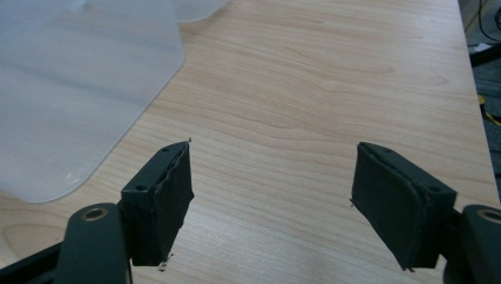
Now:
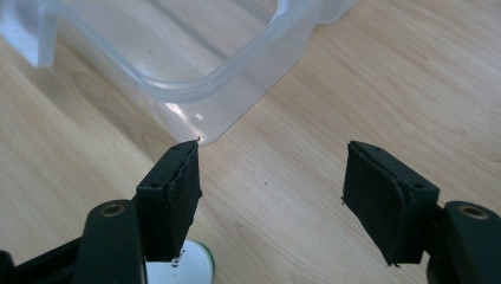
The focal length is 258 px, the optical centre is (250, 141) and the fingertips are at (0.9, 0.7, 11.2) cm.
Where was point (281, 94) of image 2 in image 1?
[169, 101]
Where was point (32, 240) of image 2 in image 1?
out of view
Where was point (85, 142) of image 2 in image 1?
out of view
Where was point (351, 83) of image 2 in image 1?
[249, 65]
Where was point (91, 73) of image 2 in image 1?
out of view
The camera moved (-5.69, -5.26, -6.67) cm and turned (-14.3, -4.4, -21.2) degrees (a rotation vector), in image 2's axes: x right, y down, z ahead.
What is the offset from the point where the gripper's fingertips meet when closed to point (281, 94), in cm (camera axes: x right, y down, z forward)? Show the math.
In image 1: (169, 101)
Lens distortion: small
With the camera's turn undone = (169, 101) rotated by (14.3, 4.4, 21.2) degrees = (217, 8)
Shift in y = 8 - 94 = -86 px
Pixels from centre = 8 - 141 = -133 px
Depth = (focal length * move down - pixels from centre * move ahead) / shift = (258 * (-5.26) - (-133) * (-6.67)) / (-86) = (-1357.08 - 887.11) / (-86) = -2244.19 / (-86) = 26.1 cm
Right of the camera = (x - centre x) * depth / focal length = (281 - 250) * 26.1 / 258 = 3.1 cm
Down from the camera = (y - centre y) * depth / focal length = (94 - 141) * 26.1 / 258 = -4.8 cm
Offset = (right, down, depth) - fingertips = (3.1, -4.8, 26.1) - (0.9, 0.7, 11.2) = (2.2, -5.5, 14.9) cm
Is that point where the fingertips would close? no
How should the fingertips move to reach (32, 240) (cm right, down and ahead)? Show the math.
In image 1: out of view, so can't triangulate
Depth ≈ 19.4 cm
Right of the camera = (x - centre x) * depth / focal length = (32 - 250) * 19.4 / 258 = -16.4 cm
Down from the camera = (y - centre y) * depth / focal length = (240 - 141) * 19.4 / 258 = 7.4 cm
Offset = (right, down, depth) - fingertips = (-16.4, 7.4, 19.4) - (0.9, 0.7, 11.2) = (-17.3, 6.7, 8.2) cm
Is that point where the fingertips would close? no
